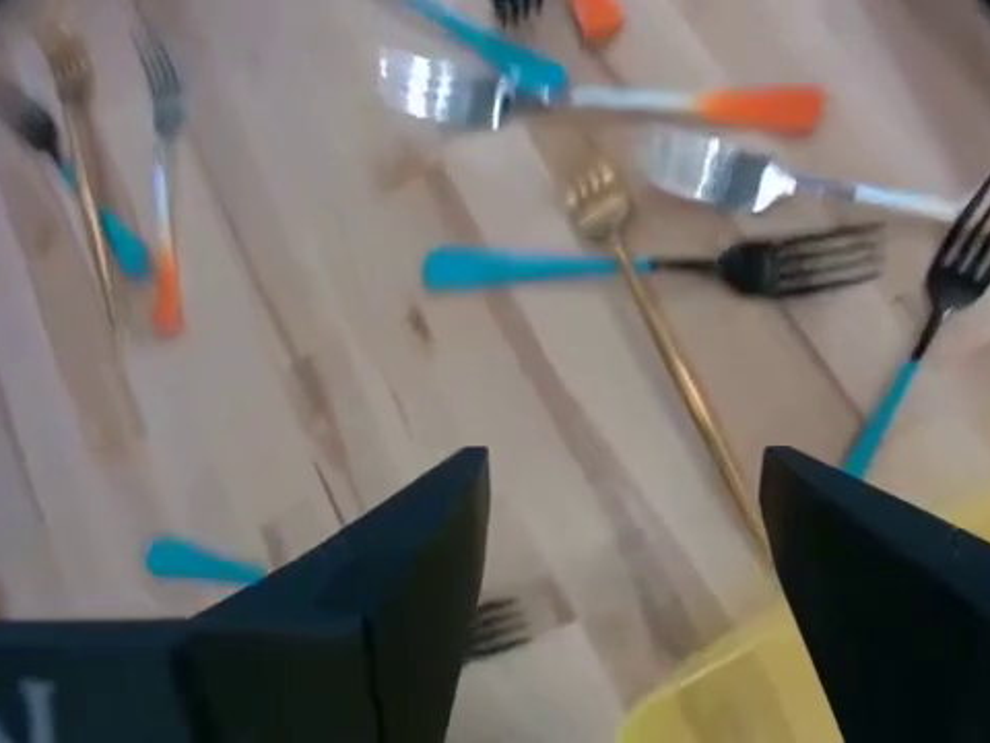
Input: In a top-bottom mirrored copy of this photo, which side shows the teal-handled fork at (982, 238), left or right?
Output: right
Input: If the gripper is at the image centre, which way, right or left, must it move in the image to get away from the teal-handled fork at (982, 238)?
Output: left
